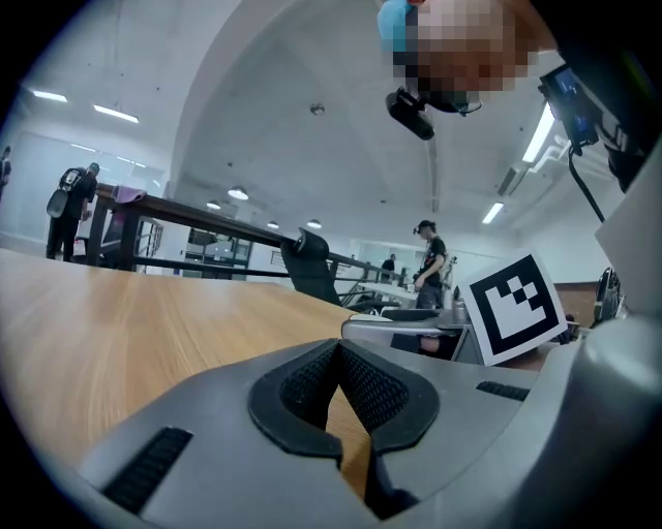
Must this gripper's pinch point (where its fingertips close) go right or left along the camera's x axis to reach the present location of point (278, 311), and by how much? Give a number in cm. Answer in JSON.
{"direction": "left", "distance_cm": 16.2}

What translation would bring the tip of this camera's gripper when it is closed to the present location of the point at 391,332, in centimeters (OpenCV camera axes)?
(4.1, 0.6, 1.1)

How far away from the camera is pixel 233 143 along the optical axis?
2.636 metres

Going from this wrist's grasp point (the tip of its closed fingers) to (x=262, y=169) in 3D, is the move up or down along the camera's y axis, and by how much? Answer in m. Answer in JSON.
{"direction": "up", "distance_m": 2.632}

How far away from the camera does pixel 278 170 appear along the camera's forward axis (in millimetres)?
3800

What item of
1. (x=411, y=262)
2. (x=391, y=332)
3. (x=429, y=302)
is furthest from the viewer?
(x=411, y=262)

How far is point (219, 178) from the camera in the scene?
12.511ft

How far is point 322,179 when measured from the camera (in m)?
4.079

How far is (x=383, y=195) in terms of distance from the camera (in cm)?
442.5

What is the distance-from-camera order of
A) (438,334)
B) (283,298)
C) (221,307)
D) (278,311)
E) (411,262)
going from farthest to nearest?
(411,262)
(283,298)
(278,311)
(221,307)
(438,334)

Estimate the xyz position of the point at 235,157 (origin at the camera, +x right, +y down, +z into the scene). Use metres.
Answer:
(-2.515, -2.683, 3.131)

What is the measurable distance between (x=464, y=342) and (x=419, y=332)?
3.5cm

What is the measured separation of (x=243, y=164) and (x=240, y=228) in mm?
4199

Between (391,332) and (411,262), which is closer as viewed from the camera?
(391,332)

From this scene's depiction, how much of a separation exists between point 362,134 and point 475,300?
3.437m

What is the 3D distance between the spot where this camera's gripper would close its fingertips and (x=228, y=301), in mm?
403

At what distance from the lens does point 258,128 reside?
234.4cm

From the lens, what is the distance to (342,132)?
8.085 feet

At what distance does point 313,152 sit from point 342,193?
179.7 cm

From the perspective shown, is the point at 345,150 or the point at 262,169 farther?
the point at 262,169

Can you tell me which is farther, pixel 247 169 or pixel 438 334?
pixel 247 169

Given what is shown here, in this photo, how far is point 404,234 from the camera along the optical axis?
483.5 cm

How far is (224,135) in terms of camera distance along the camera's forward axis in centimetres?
237.8

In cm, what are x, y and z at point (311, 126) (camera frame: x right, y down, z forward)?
(-41.9, -256.8, 236.8)

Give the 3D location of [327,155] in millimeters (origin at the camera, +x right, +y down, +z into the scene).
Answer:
(-154, -2457, 3155)

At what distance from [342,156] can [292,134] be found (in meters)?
1.198

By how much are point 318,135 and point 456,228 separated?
4700 millimetres
